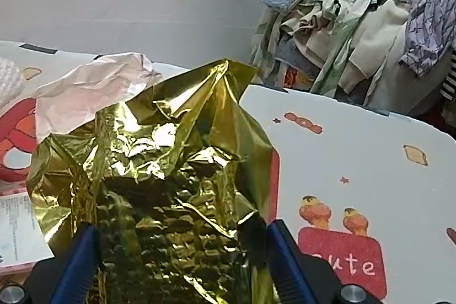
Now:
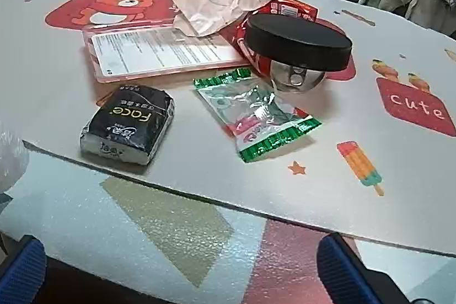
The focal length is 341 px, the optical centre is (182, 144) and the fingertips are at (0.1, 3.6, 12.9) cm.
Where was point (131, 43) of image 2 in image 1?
[27, 213]
